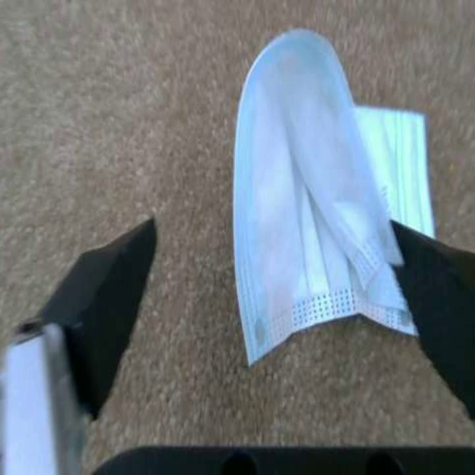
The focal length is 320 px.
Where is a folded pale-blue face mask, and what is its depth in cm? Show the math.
Position in the image: (315, 204)
Opposite edges: (233, 199), (427, 185)
Apparent size = sqrt((427 - 233)^2 + (199 - 185)^2) = 195 px
Real size: about 9.3 cm
Distance = focal length * real size / apparent size = 320 * 9.3 / 195 = 15.3 cm
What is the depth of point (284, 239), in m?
0.149
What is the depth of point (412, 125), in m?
0.162
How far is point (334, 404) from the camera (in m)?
0.127
